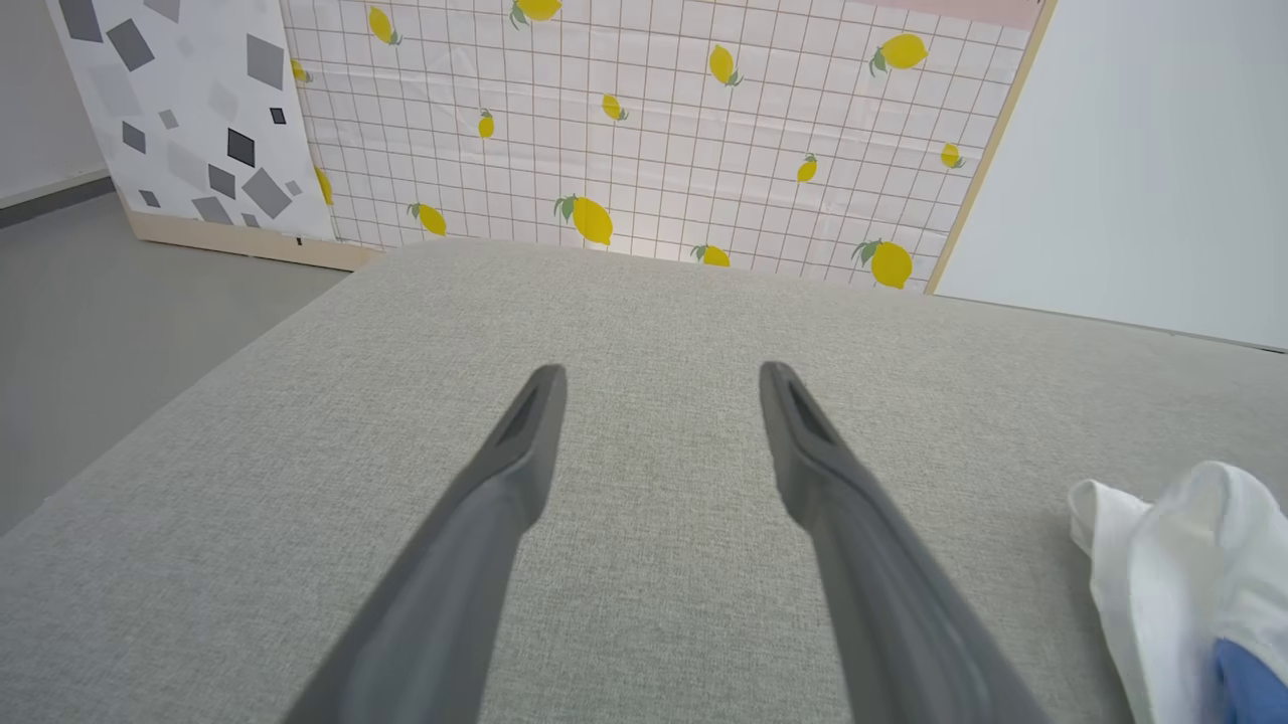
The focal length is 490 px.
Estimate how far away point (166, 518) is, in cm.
20.8
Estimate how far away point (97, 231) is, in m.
1.174
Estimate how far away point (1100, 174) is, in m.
0.922
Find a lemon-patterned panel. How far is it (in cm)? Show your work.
Location: (653, 132)
Edges: (311, 145), (991, 145)
Apparent size = 991 − 311 = 680 px
True size ≈ 124.2 cm
Depth = focal length × true size ÷ apparent size = 490 × 124.2 ÷ 680 = 89.5 cm
